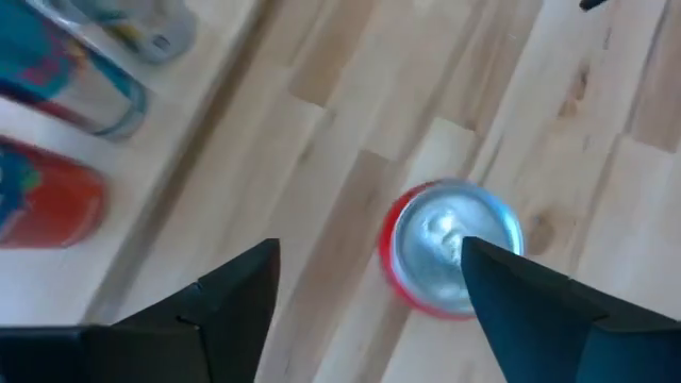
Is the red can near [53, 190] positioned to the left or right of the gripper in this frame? left
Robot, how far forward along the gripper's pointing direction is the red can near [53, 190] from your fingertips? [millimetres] 92 millimetres
